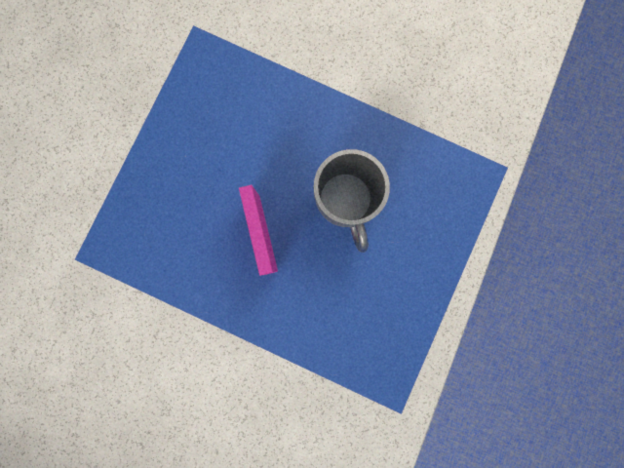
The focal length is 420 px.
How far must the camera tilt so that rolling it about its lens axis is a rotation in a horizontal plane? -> 5 deg.
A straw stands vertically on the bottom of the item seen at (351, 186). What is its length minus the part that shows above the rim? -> 3 inches.
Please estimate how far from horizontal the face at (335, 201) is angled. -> 0 deg.
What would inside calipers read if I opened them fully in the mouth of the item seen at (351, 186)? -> 3 inches.
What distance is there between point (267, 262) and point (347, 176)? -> 6 inches.
